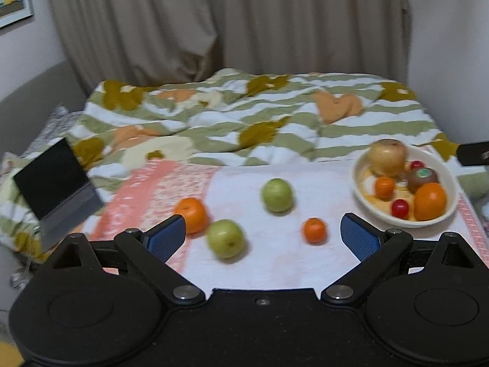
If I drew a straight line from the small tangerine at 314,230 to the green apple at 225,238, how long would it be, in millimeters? approx 122 mm
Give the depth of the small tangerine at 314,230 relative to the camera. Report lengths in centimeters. 34.7 cm, roughly.
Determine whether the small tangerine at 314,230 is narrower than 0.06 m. Yes.
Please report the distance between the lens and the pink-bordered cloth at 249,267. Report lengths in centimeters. 33.9 cm, roughly.
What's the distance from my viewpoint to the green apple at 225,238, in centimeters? It's 33.4 cm away.
